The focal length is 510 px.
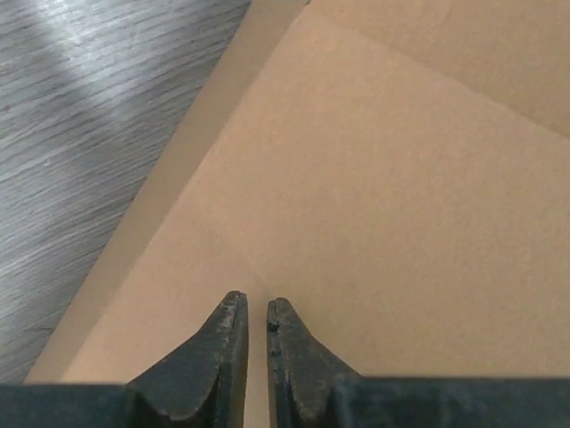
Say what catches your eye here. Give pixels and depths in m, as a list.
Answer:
- cardboard panel [470, 193]: 0.143 m

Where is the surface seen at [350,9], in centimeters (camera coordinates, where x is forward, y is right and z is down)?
(16.6, 2.1, -6.5)

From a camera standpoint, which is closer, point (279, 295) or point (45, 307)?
point (279, 295)

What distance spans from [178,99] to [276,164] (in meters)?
0.08

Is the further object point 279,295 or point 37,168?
point 37,168

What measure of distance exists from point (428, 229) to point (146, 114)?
0.13 m

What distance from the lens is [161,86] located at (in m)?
0.21

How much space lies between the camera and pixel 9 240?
0.674 feet

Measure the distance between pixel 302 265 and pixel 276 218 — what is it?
0.02 metres

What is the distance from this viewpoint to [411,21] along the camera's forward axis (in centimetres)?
15.4

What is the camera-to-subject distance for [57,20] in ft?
0.60

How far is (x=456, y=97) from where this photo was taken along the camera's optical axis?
151mm

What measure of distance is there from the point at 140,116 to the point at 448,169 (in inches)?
5.11

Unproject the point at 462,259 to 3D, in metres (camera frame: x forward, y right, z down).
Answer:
(0.139, 0.048, 0.012)

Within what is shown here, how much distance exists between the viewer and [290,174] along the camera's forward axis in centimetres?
15.8

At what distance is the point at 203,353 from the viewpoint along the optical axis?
0.305ft

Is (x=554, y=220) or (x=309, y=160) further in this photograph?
(x=309, y=160)

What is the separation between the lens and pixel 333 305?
14.5cm
